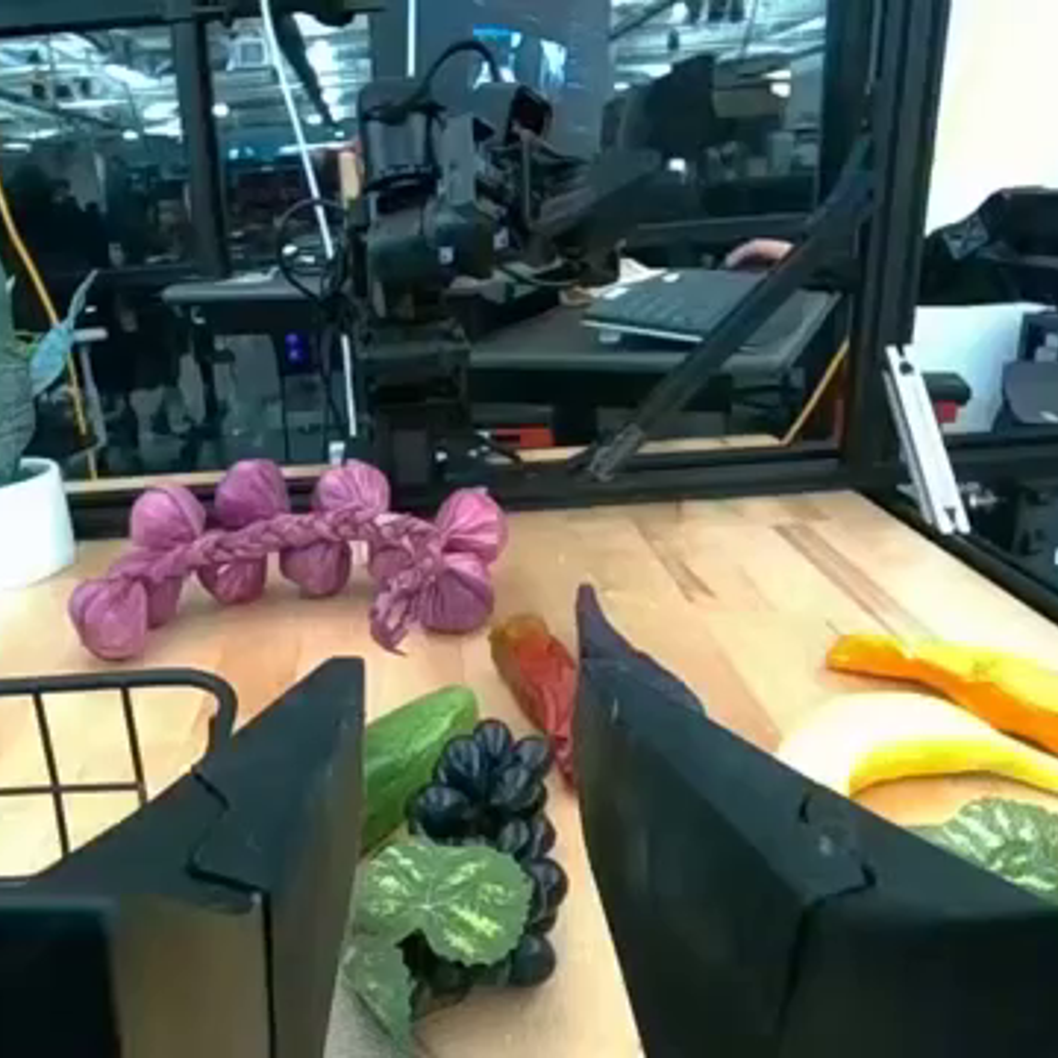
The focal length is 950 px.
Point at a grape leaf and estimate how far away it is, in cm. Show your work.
Position in the image: (448, 894)
Edges: (431, 945), (455, 848)
Span in the image = sqrt((455 - 431)**2 + (945 - 848)**2) = 100 px
Actual span ~ 3.2 cm
Depth = focal length * actual span / span in the image = 950 * 3.2 / 100 = 30.4 cm
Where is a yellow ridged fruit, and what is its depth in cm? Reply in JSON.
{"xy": [871, 739], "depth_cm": 42.7}
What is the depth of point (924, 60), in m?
0.730
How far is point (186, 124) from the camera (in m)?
1.594
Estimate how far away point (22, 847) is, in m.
0.429
